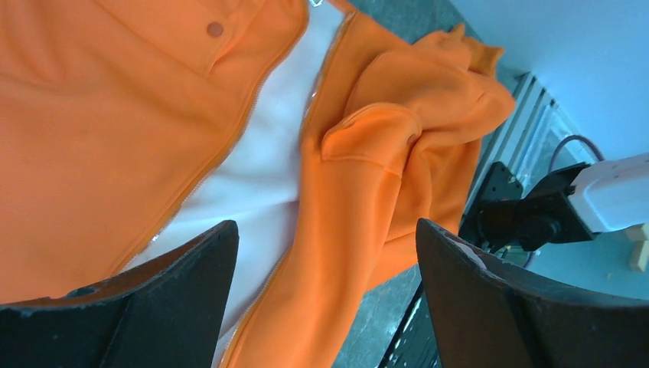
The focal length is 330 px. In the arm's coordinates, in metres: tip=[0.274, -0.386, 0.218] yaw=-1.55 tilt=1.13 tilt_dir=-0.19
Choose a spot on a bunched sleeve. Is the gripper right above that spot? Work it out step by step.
Bunched sleeve: pixel (398, 146)
Spot straight below the gripper: (245, 241)
Gap right in the picture ≈ 0.149 m
Gap up in the picture ≈ 0.101 m
Picture right, in the arm's axes = (cos(yaw), sin(yaw)) = (cos(-1.55), sin(-1.55)) = (0.021, -1.000)
Picture up, in the arm's axes = (-sin(yaw), cos(yaw)) = (1.000, 0.021)
Move = gap right × picture right + gap up × picture up = 0.149 × (0.021, -1.000) + 0.101 × (1.000, 0.021) = (0.104, -0.147) m
Goal = tip + move = (0.274, -0.386) + (0.104, -0.147) = (0.378, -0.533) m
Distance to move = √(0.104² + (-0.147)²) = 0.180 m
Lined up (within 0.02 m)? 0.180 ≥ 0.02, so no
